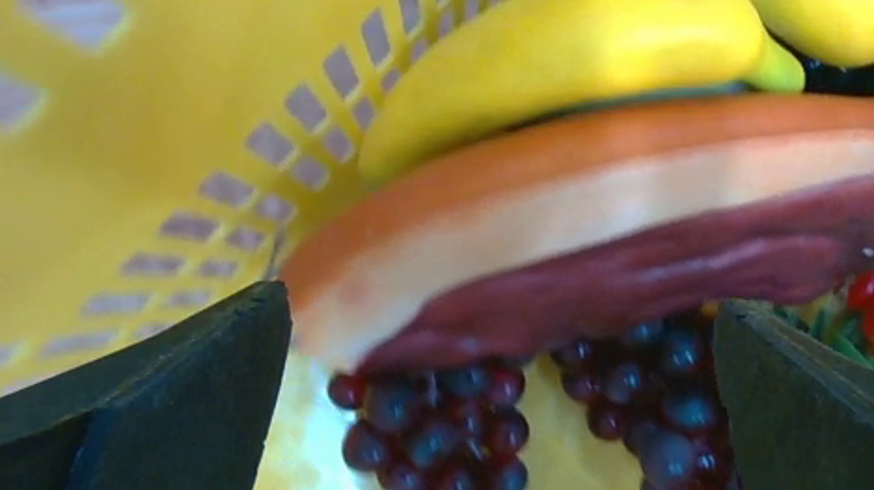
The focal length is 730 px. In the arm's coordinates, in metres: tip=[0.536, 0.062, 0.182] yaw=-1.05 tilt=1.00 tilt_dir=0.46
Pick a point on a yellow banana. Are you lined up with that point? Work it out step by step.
Yellow banana: pixel (574, 40)
Where the gripper would land if lowered straight down: (475, 302)
Gap right in the image ≈ 0.023 m
Gap up in the image ≈ 0.073 m
Image right, in the arm's axes = (cos(yaw), sin(yaw)) = (cos(-1.05), sin(-1.05)) = (0.498, -0.867)
Image up, in the arm's axes = (-sin(yaw), cos(yaw)) = (0.867, 0.498)
Move = gap right × image right + gap up × image up = 0.023 × (0.498, -0.867) + 0.073 × (0.867, 0.498) = (0.075, 0.016) m
New position = tip + move = (0.536, 0.062) + (0.075, 0.016) = (0.611, 0.078) m
Distance to move = √(0.075² + 0.016²) = 0.077 m
Lined up (within 0.02 m)? 0.077 ≥ 0.02, so no
